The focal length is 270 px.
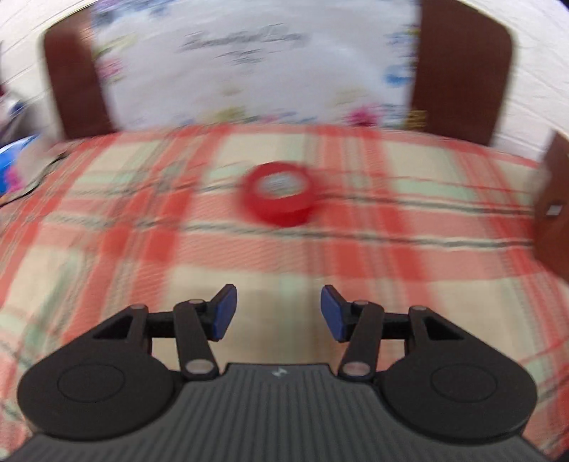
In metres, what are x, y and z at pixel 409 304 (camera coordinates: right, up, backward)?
(0.090, -0.051, -0.160)

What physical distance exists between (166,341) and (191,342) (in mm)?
91

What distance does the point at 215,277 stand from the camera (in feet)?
0.586

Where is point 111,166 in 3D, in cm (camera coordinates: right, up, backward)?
(-21.1, 7.9, -28.3)

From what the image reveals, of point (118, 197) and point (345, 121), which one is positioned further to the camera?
point (345, 121)

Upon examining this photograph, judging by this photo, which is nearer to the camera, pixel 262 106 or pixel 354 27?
pixel 354 27

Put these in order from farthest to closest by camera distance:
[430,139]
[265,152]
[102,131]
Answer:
[102,131], [430,139], [265,152]

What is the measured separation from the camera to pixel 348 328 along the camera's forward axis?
0.094m

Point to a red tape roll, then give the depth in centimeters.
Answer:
(279,194), 21.2 centimeters

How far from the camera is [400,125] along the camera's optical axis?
1.141 ft

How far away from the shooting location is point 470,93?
288 millimetres

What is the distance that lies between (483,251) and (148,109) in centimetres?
46.9

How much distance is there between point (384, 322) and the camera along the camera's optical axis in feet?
0.288

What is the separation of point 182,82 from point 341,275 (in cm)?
33.1

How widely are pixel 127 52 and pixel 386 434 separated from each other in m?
0.449

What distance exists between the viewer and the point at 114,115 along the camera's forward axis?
0.352 meters

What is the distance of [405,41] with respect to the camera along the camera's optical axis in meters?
0.257

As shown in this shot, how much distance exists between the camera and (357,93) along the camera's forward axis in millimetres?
321
